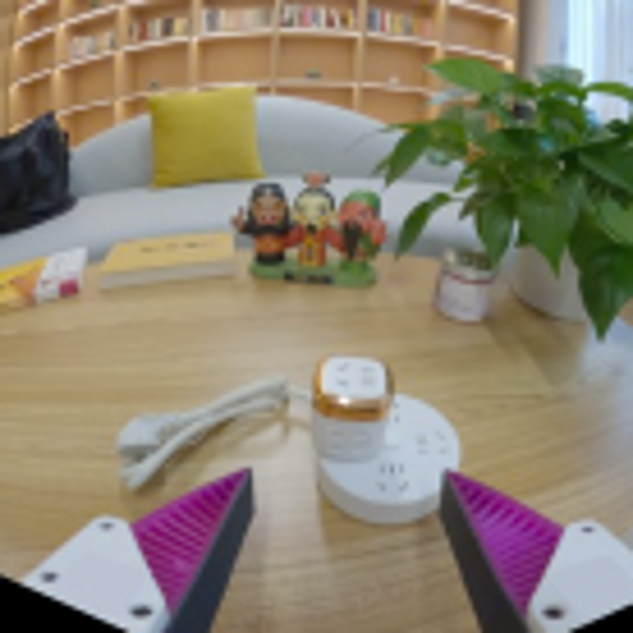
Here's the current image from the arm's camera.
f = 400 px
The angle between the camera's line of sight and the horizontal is 31°.
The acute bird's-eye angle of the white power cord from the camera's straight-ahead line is 46°.
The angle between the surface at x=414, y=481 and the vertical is 87°.
